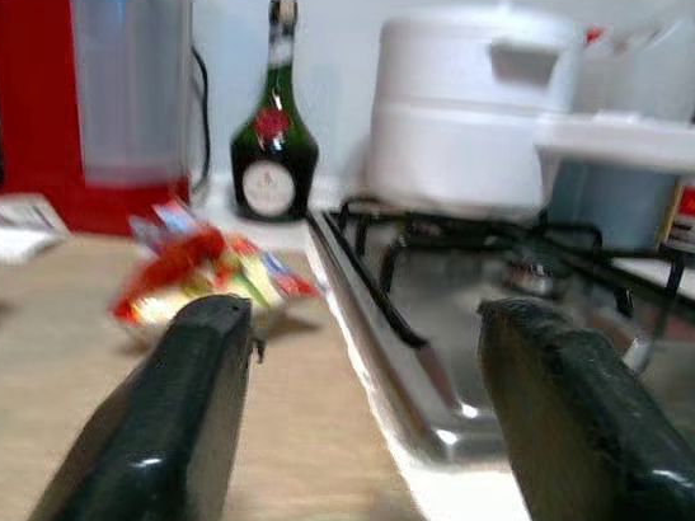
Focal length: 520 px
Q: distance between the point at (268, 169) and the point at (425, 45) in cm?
Roughly 20.4 cm
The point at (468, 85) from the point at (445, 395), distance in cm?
Roughly 30.7 cm
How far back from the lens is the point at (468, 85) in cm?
Roughly 44.0 cm
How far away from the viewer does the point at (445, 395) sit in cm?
Roughly 22.0 cm
